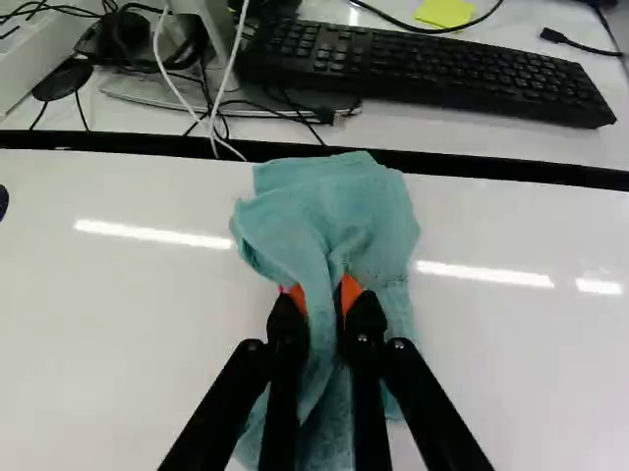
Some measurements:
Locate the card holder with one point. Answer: I can't spot any card holder.
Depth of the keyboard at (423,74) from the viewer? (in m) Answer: I'd say 0.271 m.
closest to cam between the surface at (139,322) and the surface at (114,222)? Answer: The surface at (139,322) is nearer the lens.
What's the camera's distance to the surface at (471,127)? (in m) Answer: 0.281 m from the camera.
